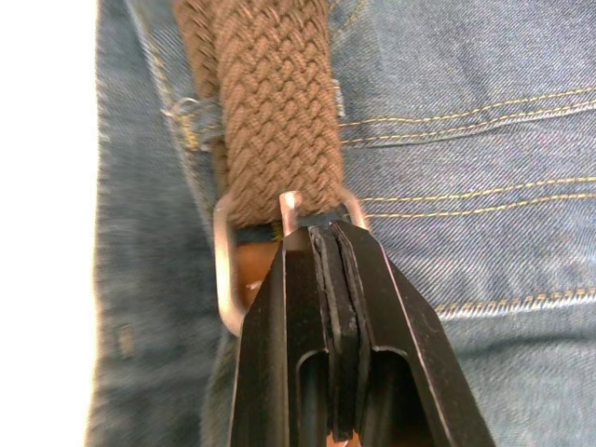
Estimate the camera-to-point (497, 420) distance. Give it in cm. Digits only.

10.8

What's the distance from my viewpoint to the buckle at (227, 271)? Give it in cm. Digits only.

9.6

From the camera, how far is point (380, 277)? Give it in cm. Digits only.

6.8

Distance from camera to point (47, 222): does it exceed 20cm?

no

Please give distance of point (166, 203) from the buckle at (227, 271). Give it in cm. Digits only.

3.8

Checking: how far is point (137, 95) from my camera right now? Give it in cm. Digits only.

12.9

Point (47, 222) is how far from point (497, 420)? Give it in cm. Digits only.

15.1

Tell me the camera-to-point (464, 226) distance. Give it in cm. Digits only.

12.2

